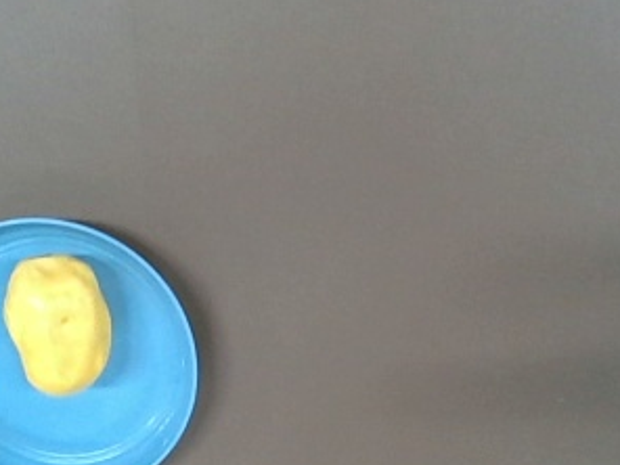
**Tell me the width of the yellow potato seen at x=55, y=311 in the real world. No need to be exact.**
about 6 cm

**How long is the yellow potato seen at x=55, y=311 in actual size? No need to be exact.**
about 9 cm

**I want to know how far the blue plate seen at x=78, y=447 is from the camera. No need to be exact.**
about 57 cm

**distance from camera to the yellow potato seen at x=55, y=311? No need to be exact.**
about 49 cm

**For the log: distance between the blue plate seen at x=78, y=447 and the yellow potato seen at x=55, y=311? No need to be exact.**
about 12 cm

